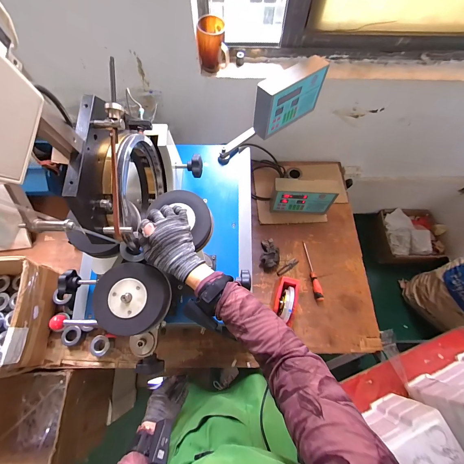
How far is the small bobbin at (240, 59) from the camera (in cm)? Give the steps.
Edges: (240, 50), (239, 67)
Actual size across the view ≈ 5.2 cm
Apparent size = √((240 - 239)² + (67 - 50)²) = 17 px
Focal length ≈ 240 px
Depth = focal length × actual size / apparent size = 240 × 5.2 / 17 = 73.4 cm
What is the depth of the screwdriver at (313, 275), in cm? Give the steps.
Edges: (305, 242), (319, 302)
Actual size across the view ≈ 22.3 cm
Apparent size = √((319 - 305)² + (302 - 242)²) = 62 px
Depth = focal length × actual size / apparent size = 240 × 22.3 / 62 = 86.3 cm
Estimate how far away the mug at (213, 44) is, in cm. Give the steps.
Edges: (206, 14), (215, 73)
Actual size across the view ≈ 17.8 cm
Apparent size = √((215 - 206)² + (73 - 14)²) = 60 px
Depth = focal length × actual size / apparent size = 240 × 17.8 / 60 = 71.2 cm
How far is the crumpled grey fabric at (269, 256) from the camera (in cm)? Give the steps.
Edges: (270, 238), (269, 273)
Actual size across the view ≈ 12.8 cm
Apparent size = √((270 - 269)² + (273 - 238)²) = 35 px
Depth = focal length × actual size / apparent size = 240 × 12.8 / 35 = 87.8 cm
